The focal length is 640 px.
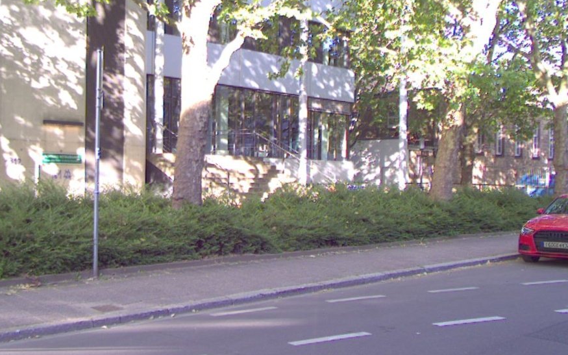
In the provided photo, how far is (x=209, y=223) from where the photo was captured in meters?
11.1

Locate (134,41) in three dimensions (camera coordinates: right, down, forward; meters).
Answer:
(-4.57, -3.98, 19.17)

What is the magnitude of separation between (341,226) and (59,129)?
844 centimetres

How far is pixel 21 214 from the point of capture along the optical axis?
8.76m

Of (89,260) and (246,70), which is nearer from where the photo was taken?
(89,260)

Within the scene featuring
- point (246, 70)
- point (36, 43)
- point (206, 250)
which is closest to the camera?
point (206, 250)

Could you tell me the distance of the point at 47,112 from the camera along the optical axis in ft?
55.8

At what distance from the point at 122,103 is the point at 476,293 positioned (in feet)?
41.2

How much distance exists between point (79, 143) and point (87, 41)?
2841 millimetres

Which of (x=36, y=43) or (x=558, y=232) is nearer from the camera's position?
(x=558, y=232)

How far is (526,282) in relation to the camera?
10.7 meters

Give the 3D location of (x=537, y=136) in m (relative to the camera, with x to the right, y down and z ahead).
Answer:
(21.57, -3.41, 60.03)

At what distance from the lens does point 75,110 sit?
17598 millimetres

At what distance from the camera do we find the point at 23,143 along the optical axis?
16.5 metres

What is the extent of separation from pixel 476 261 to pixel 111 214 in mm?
7345

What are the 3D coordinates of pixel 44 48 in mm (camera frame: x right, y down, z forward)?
(-6541, -3401, 16891)

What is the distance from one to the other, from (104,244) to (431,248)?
7.70 m

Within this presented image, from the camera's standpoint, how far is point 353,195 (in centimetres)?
1612

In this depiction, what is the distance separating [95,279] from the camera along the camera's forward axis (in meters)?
8.82

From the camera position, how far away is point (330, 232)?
43.5ft

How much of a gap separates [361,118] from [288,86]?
48.7 feet

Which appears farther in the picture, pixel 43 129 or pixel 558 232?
pixel 43 129

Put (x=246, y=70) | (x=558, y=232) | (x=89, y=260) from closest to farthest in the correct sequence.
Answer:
(x=89, y=260), (x=558, y=232), (x=246, y=70)
